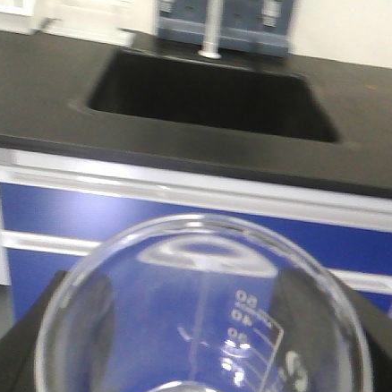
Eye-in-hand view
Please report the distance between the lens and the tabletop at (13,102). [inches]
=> Maybe 31.9 inches.
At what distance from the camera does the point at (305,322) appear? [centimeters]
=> Approximately 10.7 centimeters.
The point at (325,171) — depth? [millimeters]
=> About 766 millimeters.
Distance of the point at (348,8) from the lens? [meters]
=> 1.282 meters or so.
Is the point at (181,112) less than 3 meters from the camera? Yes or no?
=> yes
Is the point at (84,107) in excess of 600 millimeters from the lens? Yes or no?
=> yes
